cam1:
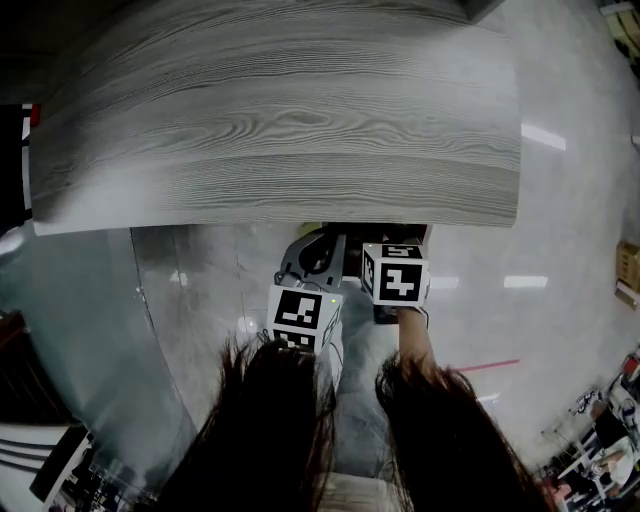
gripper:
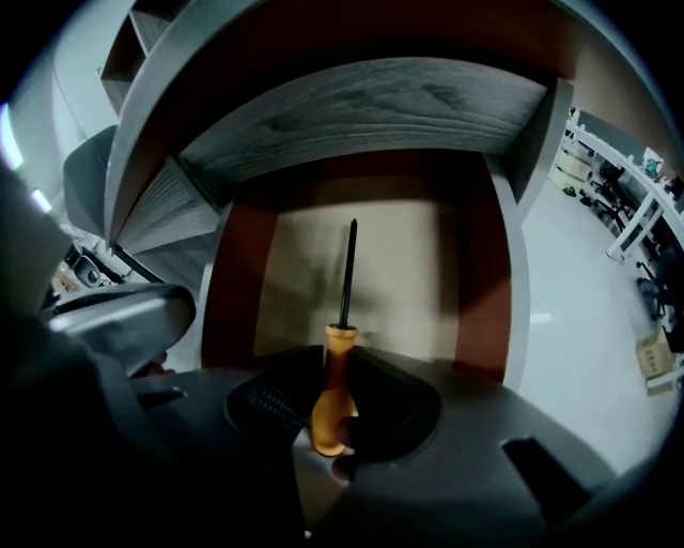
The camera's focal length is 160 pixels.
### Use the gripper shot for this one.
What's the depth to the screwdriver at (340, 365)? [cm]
9.8 centimeters

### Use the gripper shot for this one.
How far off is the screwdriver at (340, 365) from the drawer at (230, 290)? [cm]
10.1 centimeters

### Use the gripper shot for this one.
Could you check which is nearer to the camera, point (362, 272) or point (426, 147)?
point (426, 147)

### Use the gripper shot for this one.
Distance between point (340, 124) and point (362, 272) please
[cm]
9.9 centimeters

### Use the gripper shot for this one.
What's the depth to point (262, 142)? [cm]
7.4 centimeters

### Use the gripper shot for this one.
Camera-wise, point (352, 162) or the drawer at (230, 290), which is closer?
the drawer at (230, 290)

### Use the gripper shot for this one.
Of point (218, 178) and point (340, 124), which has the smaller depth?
point (340, 124)

